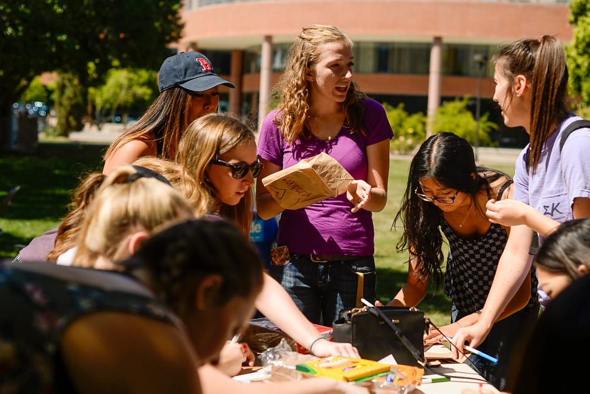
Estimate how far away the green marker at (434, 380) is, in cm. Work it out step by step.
Opposite edges: (421, 380), (450, 379)
True size parallel to the image plane ≈ 10.0 cm
Size in pixels = √((450 − 421)² + (380 − 379)²) = 29 px
Focal length ≈ 720 px
Distance from the camera = focal length × true size / size in pixels = 720 × 10.0 / 29 = 248.3 cm
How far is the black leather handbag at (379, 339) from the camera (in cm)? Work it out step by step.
Opposite edges: (332, 330), (423, 337)
True size parallel to the image plane ≈ 33.0 cm
Size in pixels = √((423 − 332)² + (337 − 330)²) = 91 px
Distance from the camera = focal length × true size / size in pixels = 720 × 33.0 / 91 = 261.1 cm
